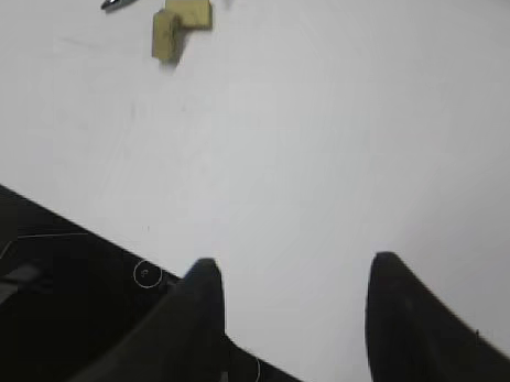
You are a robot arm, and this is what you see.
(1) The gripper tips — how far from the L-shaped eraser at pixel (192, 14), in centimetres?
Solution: 32.1 centimetres
